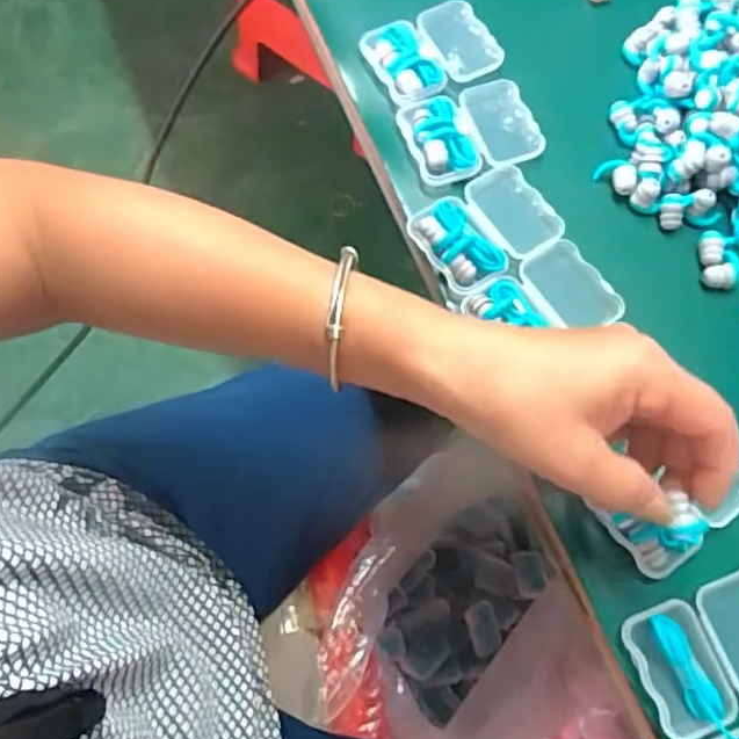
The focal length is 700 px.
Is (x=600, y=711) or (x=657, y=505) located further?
(x=600, y=711)

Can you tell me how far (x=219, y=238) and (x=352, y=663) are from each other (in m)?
0.39

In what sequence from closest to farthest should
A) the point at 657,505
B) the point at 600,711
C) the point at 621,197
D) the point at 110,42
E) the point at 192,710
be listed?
the point at 657,505 → the point at 192,710 → the point at 621,197 → the point at 600,711 → the point at 110,42

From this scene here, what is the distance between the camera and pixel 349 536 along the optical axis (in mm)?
589

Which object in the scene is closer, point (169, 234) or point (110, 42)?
point (169, 234)

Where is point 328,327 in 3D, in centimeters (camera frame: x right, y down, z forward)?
(-1.6, -1.6, 27.8)

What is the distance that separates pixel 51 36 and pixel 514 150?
52.02 inches

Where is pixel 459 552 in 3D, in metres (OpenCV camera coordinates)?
(0.107, 0.216, 0.825)

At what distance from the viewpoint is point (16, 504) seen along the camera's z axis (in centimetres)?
34.2

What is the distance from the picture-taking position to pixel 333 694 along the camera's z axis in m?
0.54

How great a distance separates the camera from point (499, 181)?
1.329 feet

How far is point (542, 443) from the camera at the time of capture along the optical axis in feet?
0.85

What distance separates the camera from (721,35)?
41.4 cm

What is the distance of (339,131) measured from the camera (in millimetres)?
1316

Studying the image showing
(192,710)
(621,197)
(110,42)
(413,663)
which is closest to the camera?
(192,710)

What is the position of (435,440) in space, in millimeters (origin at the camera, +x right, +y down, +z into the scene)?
(60, 64, 630)

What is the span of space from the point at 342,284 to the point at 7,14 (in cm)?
148.7

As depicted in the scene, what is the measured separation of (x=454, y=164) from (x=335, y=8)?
15.8 cm

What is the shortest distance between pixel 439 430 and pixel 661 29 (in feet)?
1.16

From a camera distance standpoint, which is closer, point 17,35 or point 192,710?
point 192,710

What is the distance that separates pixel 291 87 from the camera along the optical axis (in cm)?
131.9

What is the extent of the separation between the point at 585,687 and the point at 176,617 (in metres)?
0.64

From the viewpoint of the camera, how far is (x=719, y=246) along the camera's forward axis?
38.4 centimetres
